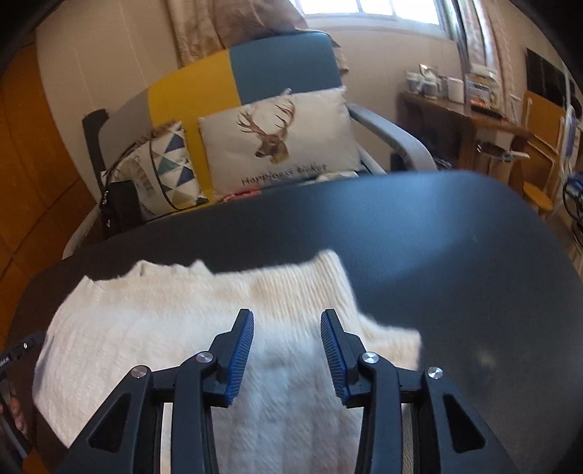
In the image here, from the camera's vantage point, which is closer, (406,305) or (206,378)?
(206,378)

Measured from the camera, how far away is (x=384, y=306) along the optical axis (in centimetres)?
16.7

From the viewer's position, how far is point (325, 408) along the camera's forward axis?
9.9cm

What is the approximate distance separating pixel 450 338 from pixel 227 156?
720mm

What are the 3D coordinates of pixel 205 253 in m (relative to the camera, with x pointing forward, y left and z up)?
(0.265, 0.101, 0.001)

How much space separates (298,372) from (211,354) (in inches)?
2.44

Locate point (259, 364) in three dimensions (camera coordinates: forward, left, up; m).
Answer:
(0.124, 0.017, -0.067)

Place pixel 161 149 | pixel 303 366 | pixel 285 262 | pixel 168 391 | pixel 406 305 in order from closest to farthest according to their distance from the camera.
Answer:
pixel 168 391, pixel 303 366, pixel 406 305, pixel 285 262, pixel 161 149

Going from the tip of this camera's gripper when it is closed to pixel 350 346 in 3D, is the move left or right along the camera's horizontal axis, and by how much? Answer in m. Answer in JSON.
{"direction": "right", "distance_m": 0.025}

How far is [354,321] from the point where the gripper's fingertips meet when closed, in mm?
45

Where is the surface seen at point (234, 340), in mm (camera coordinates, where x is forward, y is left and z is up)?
(88, 22, -36)

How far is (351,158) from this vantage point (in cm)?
65.5

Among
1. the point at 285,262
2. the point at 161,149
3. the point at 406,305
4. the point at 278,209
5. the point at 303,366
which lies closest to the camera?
the point at 303,366

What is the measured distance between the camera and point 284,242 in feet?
0.80

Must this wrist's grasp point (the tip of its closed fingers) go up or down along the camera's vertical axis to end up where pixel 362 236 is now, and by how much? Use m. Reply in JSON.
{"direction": "up", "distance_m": 0.055}

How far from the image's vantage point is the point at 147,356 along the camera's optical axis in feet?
0.45

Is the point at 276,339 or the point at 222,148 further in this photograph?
the point at 222,148

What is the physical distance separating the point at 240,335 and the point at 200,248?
8.17 inches

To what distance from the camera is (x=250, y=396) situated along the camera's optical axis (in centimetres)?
10.8

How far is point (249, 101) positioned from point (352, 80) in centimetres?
55.7

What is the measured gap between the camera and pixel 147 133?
26.10 inches

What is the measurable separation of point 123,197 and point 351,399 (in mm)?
876

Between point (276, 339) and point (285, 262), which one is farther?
point (285, 262)

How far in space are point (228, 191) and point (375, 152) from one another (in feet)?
2.82

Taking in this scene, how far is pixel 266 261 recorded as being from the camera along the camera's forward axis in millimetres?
231

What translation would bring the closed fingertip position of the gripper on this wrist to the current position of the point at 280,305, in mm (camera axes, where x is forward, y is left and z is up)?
(31, 6, -1)

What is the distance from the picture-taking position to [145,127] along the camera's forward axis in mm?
673
